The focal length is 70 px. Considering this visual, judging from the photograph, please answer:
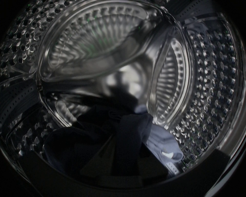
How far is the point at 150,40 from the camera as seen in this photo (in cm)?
9.8
